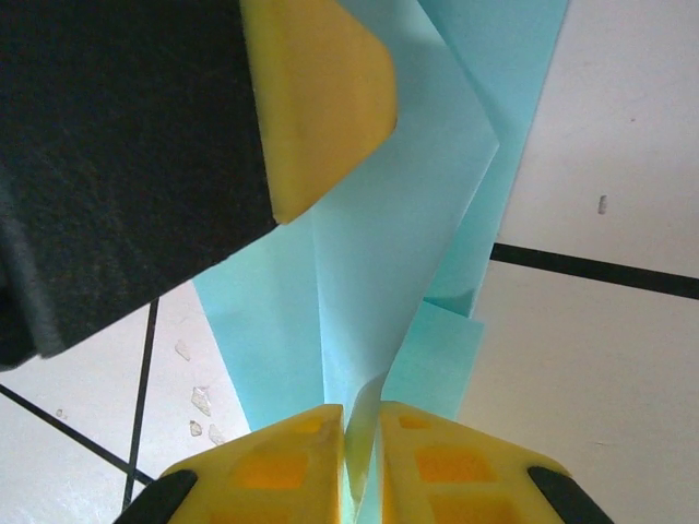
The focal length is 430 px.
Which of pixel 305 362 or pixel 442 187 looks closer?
pixel 442 187

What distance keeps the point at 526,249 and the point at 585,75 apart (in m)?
0.038

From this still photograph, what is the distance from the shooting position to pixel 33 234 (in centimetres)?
4.6

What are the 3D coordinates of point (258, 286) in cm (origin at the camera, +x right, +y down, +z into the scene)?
(-2.7, 0.6, 12.9)

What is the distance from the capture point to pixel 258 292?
129 mm

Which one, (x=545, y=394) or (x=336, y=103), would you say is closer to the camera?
(x=336, y=103)

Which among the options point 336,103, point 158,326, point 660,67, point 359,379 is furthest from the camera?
point 158,326

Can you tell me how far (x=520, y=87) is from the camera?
9.4cm

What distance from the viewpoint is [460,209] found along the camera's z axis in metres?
0.101

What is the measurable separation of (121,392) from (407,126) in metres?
0.135

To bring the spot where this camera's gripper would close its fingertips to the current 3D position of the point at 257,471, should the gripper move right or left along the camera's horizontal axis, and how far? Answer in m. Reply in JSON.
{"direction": "left", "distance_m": 0.018}

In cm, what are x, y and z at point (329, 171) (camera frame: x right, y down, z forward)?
(-0.3, -1.4, 6.4)

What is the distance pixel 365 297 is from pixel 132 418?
10.1 centimetres

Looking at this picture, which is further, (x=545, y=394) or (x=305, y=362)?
(x=305, y=362)

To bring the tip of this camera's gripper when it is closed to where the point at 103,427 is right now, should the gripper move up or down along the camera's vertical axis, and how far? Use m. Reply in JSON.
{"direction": "down", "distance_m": 0.026}

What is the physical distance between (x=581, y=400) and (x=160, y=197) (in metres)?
0.089

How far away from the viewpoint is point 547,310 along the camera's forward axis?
0.093 m

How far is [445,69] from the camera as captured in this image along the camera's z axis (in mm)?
100

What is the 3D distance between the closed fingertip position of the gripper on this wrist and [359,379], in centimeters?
2.1

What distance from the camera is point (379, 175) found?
10.8 centimetres

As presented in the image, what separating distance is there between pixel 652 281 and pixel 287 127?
7.7 centimetres

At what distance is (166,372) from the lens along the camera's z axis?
0.474 ft

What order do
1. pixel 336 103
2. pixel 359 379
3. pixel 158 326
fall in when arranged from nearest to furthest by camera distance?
pixel 336 103
pixel 359 379
pixel 158 326

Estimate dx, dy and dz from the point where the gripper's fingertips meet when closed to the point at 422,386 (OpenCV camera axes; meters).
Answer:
(0.016, -0.005, 0.013)

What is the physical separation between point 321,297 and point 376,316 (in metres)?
0.017

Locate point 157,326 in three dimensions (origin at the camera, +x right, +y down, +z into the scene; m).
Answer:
(-0.065, 0.021, 0.146)

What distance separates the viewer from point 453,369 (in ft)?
0.334
